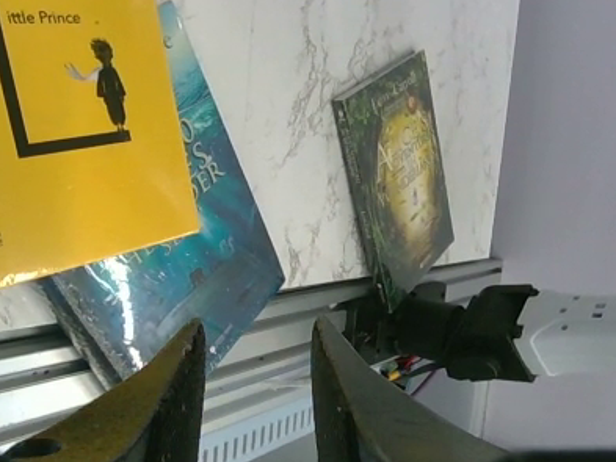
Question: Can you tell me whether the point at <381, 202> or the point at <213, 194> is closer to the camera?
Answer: the point at <213, 194>

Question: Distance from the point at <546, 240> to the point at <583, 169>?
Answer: approx. 10.6 cm

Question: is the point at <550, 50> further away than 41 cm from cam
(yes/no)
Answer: yes

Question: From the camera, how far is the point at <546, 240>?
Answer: approx. 87.2 cm

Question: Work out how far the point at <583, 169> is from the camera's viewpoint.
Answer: approx. 83.9 cm

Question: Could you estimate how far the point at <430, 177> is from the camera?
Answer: approx. 64.2 cm

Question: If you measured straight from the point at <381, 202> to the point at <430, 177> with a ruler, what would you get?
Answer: approx. 9.4 cm

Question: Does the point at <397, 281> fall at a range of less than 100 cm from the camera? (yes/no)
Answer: yes

